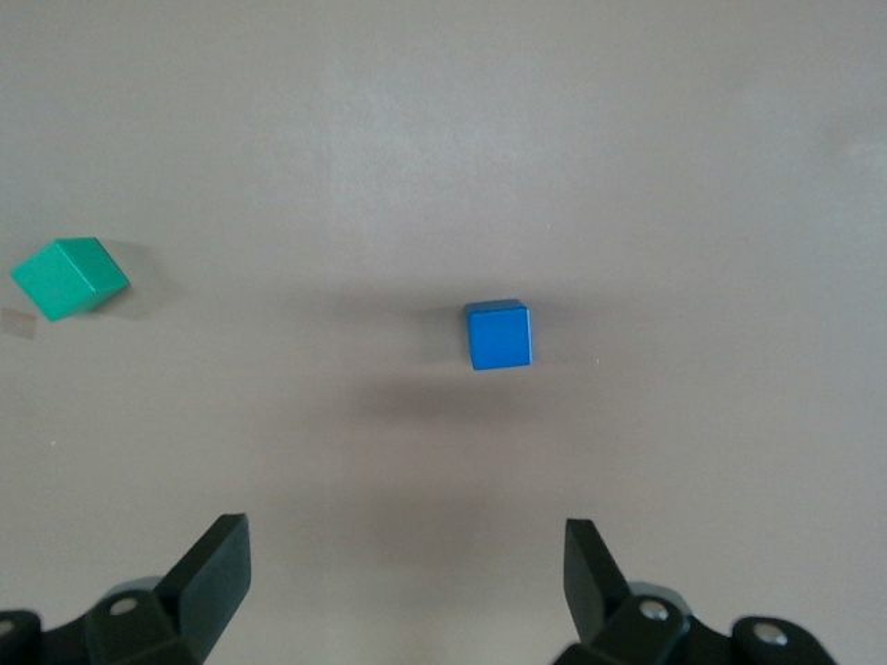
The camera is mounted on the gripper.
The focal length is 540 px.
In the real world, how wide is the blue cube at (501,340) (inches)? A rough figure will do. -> 2in
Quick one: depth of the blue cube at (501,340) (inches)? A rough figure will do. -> 17in
